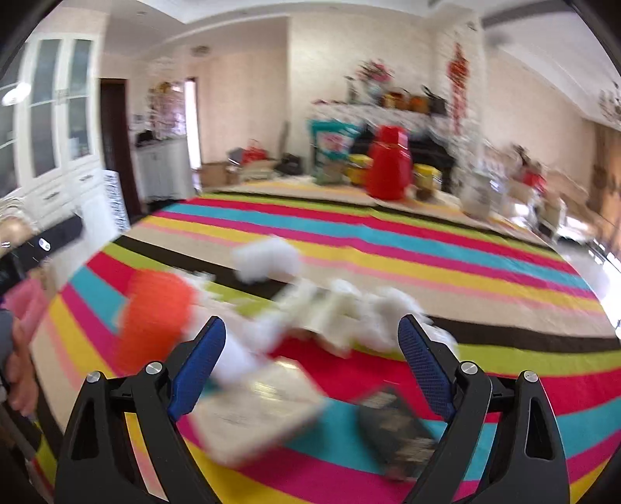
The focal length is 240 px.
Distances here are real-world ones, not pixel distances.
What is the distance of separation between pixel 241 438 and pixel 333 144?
32.21 inches

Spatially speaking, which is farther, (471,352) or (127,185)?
(127,185)

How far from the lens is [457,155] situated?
2031mm

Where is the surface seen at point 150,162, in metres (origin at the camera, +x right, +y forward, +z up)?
(-2.270, 2.598, 1.319)

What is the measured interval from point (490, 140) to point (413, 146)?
1.420m

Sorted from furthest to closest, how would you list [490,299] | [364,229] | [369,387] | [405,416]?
[364,229] → [490,299] → [369,387] → [405,416]

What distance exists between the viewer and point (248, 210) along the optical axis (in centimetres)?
61.8

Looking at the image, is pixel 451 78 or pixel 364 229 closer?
pixel 364 229

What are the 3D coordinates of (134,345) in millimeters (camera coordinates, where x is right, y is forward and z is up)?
(-159, 160, -80)

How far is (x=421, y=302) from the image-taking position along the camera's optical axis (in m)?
0.313

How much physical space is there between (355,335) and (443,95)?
2.944 m

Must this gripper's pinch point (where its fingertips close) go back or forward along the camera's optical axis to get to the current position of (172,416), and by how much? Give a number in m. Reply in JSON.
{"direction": "back", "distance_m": 0.076}

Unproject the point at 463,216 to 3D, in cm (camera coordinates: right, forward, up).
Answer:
(44.8, 60.6, 12.0)

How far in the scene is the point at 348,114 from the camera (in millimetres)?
2062

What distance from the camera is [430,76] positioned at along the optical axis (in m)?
1.970

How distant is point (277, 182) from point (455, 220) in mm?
628

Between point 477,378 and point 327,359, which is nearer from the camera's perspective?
point 477,378

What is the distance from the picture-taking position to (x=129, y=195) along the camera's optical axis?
2570mm

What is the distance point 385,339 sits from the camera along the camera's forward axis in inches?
8.90

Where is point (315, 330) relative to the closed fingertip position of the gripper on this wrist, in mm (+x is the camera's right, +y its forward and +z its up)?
(2, 99, -36)

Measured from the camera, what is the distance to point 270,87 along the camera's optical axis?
3.179 metres

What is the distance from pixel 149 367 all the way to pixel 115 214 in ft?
7.860

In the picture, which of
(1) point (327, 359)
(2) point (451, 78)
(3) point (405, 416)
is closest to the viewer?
(3) point (405, 416)

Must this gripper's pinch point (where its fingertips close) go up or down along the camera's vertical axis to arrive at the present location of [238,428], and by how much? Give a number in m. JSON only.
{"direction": "down", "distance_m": 0.084}

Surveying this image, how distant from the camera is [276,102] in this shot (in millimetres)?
3313

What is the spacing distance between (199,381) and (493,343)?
327mm

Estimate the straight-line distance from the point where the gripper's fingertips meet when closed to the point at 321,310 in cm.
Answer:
12.0
